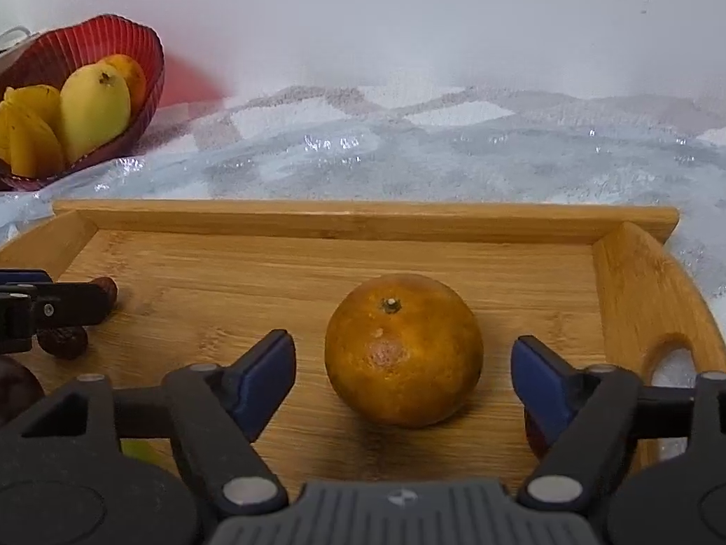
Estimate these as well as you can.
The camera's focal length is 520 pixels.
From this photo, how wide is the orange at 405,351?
~0.05 m
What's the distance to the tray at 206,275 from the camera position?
~0.26 m
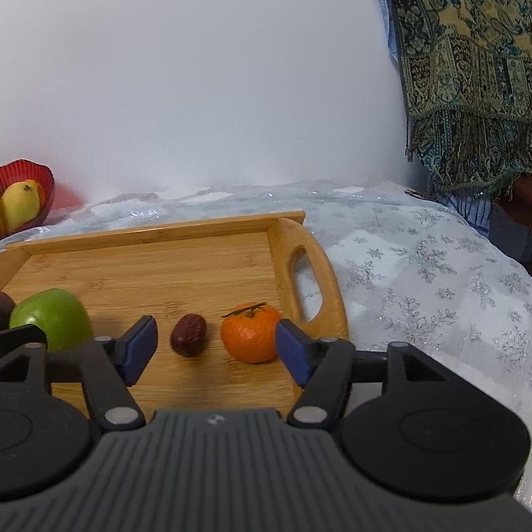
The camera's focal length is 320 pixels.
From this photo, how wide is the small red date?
~0.02 m
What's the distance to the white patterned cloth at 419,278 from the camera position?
~0.25 m
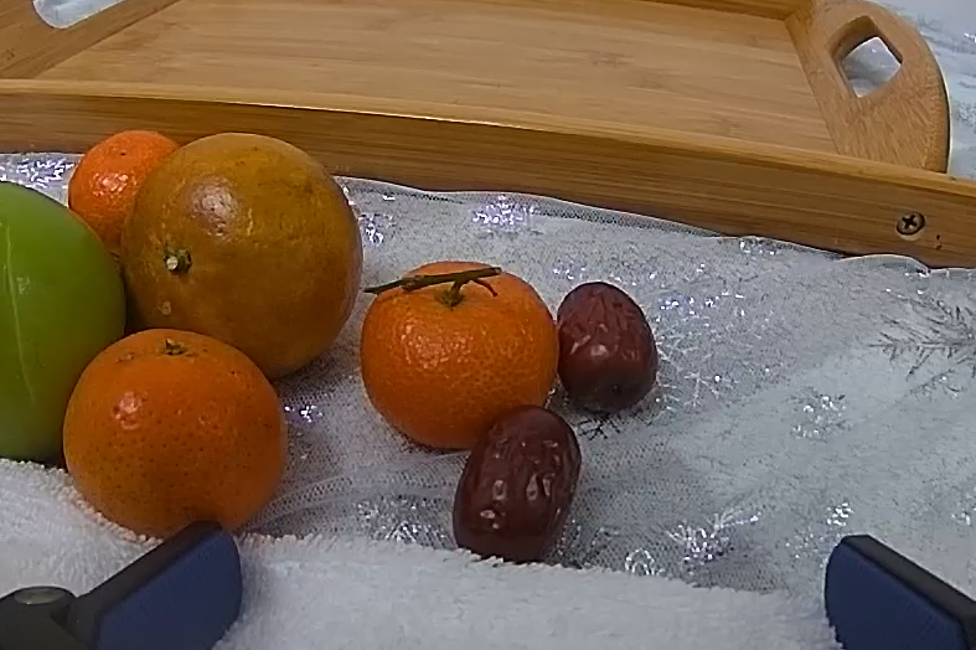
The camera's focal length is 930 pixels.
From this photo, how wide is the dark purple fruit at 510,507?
~0.02 m
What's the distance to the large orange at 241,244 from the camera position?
~0.18 m
